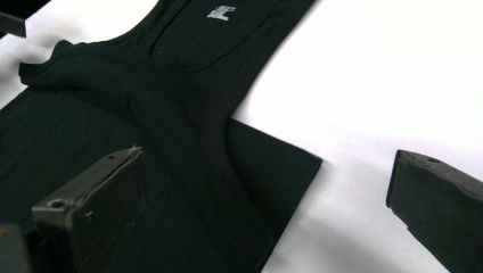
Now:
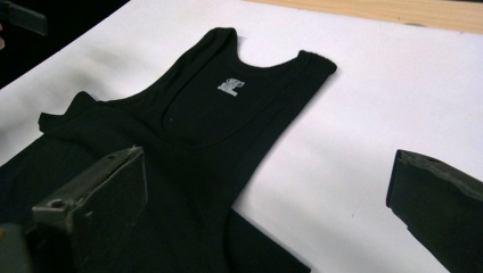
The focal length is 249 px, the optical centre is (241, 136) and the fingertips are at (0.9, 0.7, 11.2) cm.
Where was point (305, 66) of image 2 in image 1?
out of view
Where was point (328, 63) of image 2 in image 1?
out of view
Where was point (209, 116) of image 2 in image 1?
[200, 42]
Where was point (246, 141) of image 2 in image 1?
[242, 57]
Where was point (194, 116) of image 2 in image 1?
[184, 45]
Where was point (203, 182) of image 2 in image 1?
[198, 99]
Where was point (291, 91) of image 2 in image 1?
[286, 4]
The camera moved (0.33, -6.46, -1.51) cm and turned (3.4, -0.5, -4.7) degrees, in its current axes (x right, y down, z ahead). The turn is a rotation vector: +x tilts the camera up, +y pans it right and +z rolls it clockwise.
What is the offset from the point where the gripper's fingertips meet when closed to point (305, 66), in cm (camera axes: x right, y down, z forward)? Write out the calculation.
Match in image 1: out of view, so can't triangulate
Estimated depth ≈ 28.8 cm
Right of the camera = (x - centre x) × depth / focal length = (305 - 241) × 28.8 / 249 = 7.4 cm
Down from the camera = (y - centre y) × depth / focal length = (66 - 136) × 28.8 / 249 = -8.1 cm
From the fingertips = (right, down, depth) - fingertips = (7.4, -8.1, 28.8) - (0.9, 0.7, 11.2) = (6.5, -8.8, 17.6) cm
Between the fingers? no
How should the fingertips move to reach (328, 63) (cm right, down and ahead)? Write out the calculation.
Match in image 1: out of view, so can't triangulate
Estimated depth ≈ 27.9 cm
Right of the camera ≈ 9.9 cm
Down from the camera ≈ -8.3 cm
From the fingertips = (right, down, depth) - fingertips = (9.9, -8.3, 27.9) - (0.9, 0.7, 11.2) = (9.0, -9.0, 16.7) cm
Between the fingers? no
